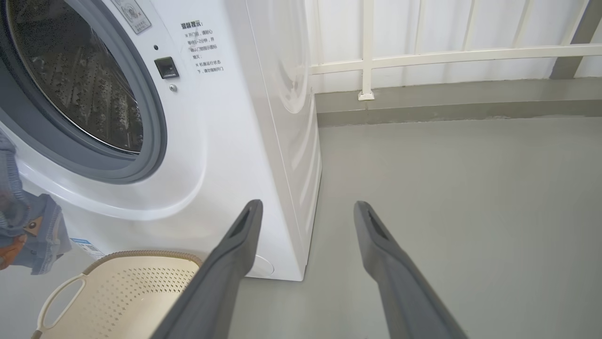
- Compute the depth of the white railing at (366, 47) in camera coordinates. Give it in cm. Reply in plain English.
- Looking through the camera, the white railing at (366, 47) is about 85.7 centimetres away.
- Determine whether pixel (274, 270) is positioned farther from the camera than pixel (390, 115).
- no
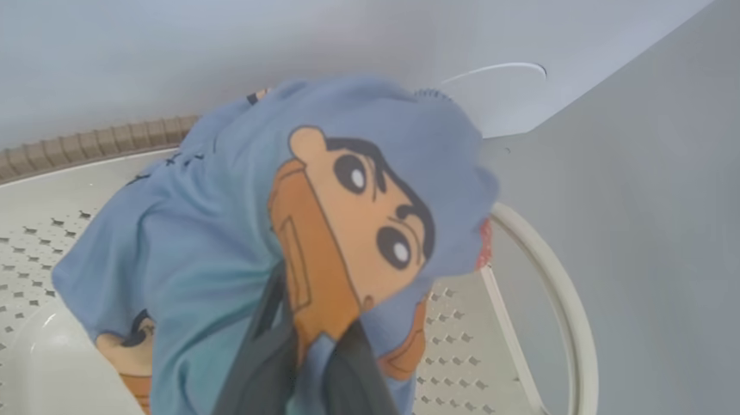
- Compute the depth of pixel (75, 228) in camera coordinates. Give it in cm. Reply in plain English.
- Looking through the camera, pixel (75, 228) is about 19.3 centimetres away.
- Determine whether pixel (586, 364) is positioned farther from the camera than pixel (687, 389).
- no
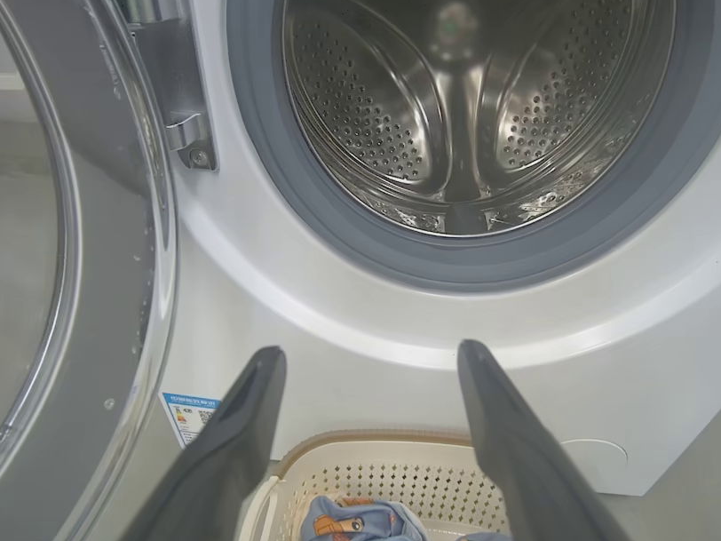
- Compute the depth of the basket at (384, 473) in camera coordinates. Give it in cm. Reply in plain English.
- Looking through the camera, the basket at (384, 473) is about 47.2 centimetres away.
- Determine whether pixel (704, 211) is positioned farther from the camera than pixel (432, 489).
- no
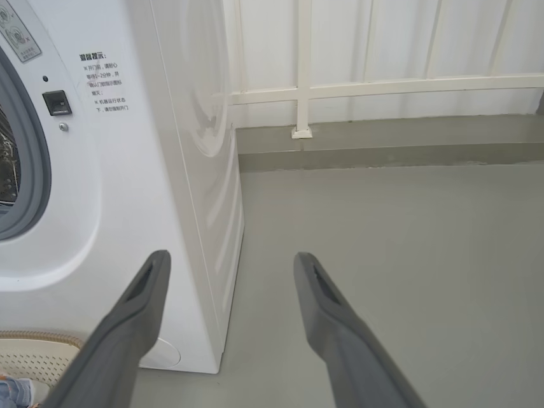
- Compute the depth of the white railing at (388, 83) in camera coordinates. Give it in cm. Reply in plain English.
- Looking through the camera, the white railing at (388, 83) is about 97.9 centimetres away.
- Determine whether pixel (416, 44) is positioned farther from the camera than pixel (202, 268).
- yes
